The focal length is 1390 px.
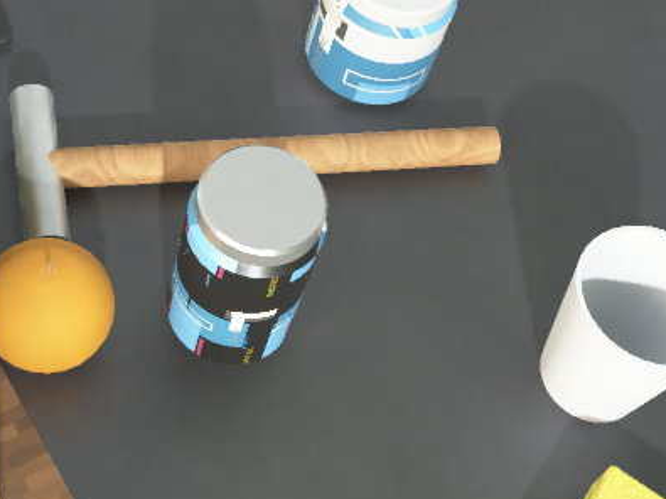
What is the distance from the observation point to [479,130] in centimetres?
91.3

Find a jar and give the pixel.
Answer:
(381, 12)

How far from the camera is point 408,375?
83.8cm

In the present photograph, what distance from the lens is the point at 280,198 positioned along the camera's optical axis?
0.729 metres

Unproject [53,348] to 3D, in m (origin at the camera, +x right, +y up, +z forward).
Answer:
(-0.150, -0.053, 0.743)

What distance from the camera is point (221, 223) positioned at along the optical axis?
713 millimetres

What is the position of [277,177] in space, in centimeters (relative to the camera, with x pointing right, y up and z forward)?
(-2.9, 3.8, 73.5)

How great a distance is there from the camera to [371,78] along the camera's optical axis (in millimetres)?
907

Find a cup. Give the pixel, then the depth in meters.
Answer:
(641, 316), 0.853 meters

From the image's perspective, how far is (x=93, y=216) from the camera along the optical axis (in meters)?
0.848

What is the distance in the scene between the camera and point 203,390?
0.804m

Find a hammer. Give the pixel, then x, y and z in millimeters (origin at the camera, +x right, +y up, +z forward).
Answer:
(187, 159), at (-89, 56, 855)

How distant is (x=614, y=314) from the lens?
0.862 metres
